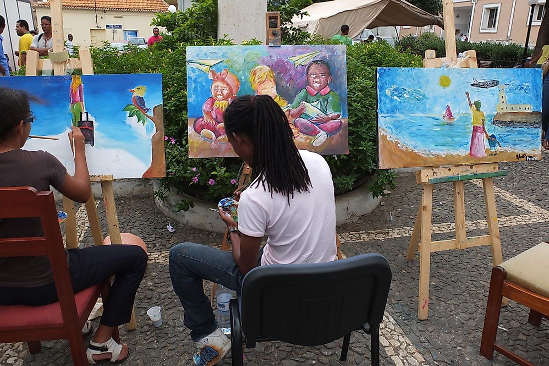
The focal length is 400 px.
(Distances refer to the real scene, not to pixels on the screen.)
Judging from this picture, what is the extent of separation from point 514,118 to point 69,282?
2.76 m

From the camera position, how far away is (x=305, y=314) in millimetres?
1404

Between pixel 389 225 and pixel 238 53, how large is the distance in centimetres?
214

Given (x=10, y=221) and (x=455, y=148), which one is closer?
(x=10, y=221)

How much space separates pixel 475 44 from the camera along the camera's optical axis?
1914cm

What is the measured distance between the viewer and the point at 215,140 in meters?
2.64

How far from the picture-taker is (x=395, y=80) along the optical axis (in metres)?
2.47

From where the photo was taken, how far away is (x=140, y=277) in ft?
6.63

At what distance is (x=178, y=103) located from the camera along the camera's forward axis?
11.3ft

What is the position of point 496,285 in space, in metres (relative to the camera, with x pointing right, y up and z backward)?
(1.12, -0.52, -2.02)

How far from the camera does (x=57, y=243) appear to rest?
4.86 ft

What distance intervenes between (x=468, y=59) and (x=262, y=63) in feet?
4.43

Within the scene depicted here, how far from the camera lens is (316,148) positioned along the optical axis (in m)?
2.73

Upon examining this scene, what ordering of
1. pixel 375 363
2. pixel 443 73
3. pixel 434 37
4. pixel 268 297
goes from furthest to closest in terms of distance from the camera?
pixel 434 37, pixel 443 73, pixel 375 363, pixel 268 297

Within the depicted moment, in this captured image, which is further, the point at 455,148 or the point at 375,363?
the point at 455,148

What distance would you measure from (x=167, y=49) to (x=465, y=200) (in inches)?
159

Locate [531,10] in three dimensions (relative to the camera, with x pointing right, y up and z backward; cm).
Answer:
(789, 531, -1224)

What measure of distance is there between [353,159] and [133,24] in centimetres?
3294

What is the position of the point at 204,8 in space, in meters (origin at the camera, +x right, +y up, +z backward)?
(-0.93, 2.32, -5.30)

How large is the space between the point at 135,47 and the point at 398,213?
4005 mm

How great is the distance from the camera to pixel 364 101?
3.66m

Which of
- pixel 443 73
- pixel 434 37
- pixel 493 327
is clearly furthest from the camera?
pixel 434 37
